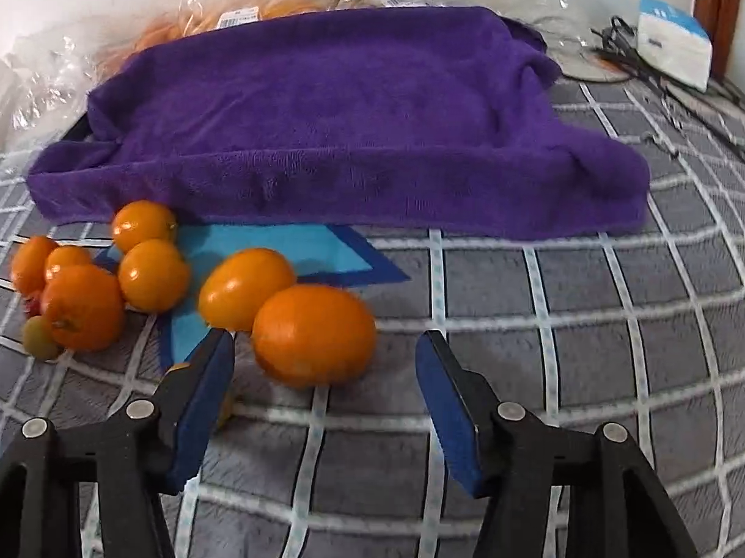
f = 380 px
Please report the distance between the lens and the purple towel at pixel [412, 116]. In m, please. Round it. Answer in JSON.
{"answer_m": 0.21}

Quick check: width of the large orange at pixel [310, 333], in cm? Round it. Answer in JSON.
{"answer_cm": 4}

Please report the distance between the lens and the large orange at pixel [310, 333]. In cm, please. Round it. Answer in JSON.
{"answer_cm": 11}

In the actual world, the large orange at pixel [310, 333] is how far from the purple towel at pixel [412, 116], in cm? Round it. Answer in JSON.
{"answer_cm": 15}

